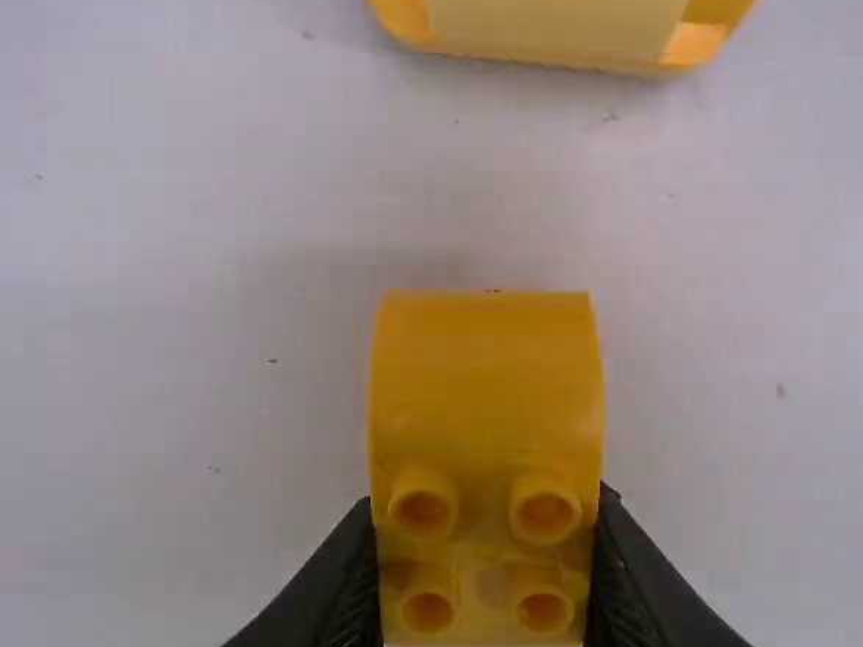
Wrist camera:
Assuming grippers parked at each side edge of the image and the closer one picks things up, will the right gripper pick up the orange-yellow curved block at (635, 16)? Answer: yes
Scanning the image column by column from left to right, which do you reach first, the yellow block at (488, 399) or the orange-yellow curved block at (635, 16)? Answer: the yellow block
